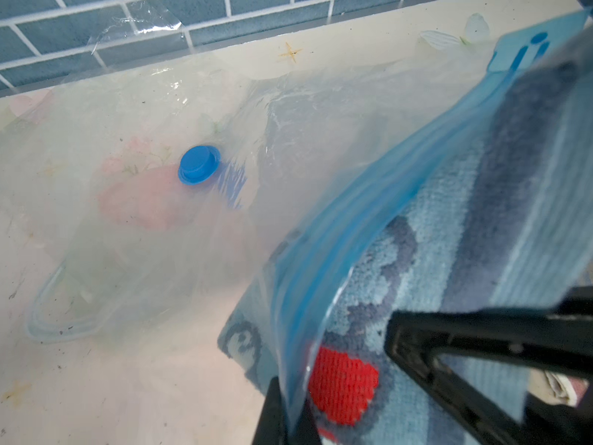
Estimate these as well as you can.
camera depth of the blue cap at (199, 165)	27.7 cm
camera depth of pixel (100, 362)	22.0 cm
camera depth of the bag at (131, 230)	26.0 cm
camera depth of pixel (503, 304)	7.1 cm
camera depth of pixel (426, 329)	8.1 cm
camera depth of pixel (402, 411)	8.7 cm
